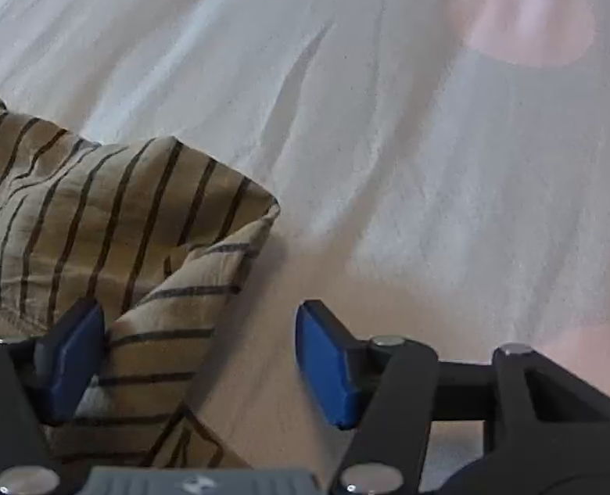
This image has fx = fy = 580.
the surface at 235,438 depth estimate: 16 cm
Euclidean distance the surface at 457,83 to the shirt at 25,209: 16 cm
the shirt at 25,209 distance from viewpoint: 16 cm
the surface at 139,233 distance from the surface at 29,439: 10 cm
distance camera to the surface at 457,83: 22 cm
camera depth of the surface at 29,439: 6 cm
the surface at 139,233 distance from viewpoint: 16 cm
